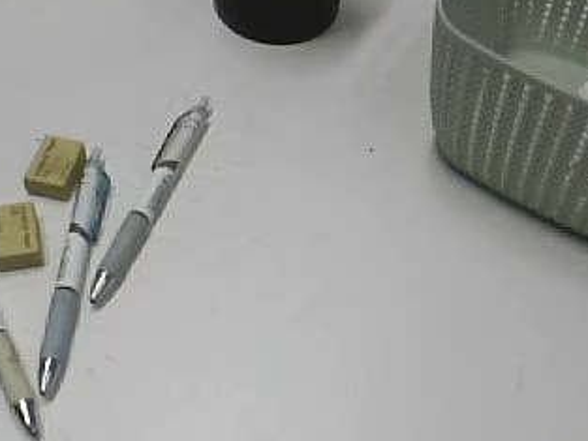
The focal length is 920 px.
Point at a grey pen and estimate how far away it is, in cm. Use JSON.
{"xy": [186, 134], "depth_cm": 49.3}
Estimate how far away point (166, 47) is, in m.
0.538
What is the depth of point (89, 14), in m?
0.548
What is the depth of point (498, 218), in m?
0.489
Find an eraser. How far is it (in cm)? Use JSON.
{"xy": [57, 166], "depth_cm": 46.7}
